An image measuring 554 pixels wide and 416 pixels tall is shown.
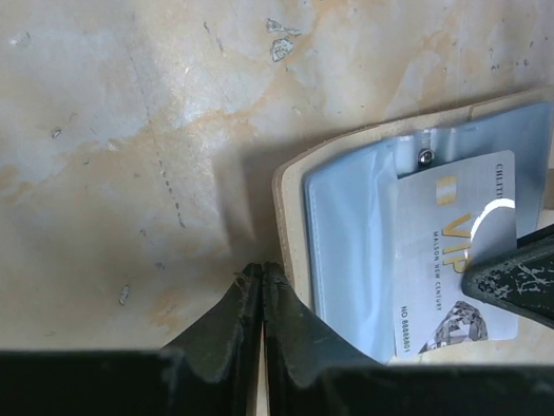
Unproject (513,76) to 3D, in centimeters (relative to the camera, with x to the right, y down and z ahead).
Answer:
(9.6, -5.3, 18.8)

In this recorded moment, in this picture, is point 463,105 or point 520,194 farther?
point 520,194

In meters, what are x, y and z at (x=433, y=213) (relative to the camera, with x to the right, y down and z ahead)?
(0.059, 0.002, 0.174)

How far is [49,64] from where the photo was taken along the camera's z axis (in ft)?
0.338

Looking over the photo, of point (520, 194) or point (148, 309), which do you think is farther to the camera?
point (520, 194)

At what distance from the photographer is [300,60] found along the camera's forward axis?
0.136 m

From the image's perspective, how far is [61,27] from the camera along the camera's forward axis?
0.335 ft

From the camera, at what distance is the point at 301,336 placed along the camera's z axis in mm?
86

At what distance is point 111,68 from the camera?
0.361ft

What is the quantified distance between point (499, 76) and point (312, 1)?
93mm

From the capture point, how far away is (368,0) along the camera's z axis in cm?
14.3

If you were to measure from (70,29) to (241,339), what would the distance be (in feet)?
0.261

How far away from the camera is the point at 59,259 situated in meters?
0.117

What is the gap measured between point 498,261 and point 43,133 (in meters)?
0.167

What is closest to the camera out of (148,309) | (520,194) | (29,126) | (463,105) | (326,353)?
(326,353)

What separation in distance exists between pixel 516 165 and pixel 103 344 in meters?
0.174

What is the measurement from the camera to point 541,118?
0.192m

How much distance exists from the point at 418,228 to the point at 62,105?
0.128 m

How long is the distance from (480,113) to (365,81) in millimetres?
57

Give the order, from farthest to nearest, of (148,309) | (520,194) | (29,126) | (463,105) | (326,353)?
(520,194) > (463,105) > (148,309) > (29,126) > (326,353)

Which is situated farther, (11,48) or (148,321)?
(148,321)

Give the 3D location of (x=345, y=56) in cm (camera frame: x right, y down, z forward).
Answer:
(2.1, -4.7, 14.4)

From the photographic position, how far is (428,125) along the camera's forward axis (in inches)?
6.58
